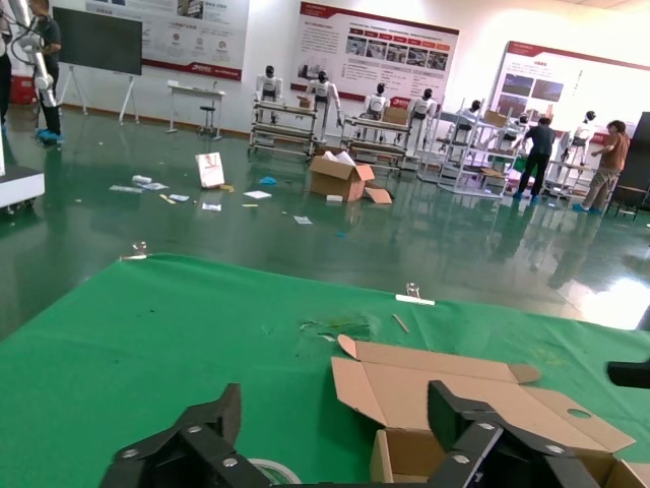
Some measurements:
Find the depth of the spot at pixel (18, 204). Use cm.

The camera is 247.8 centimeters from the spot at pixel (18, 204).

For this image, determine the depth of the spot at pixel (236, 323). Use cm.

Around 62.1 centimeters.

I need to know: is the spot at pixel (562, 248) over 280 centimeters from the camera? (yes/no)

Yes

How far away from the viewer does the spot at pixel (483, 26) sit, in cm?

Somewhere near 553.1 centimeters.

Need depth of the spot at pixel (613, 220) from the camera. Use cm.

537.3 centimeters from the camera.

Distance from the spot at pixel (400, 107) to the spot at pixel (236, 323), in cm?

Around 554.8 centimeters, point to point.

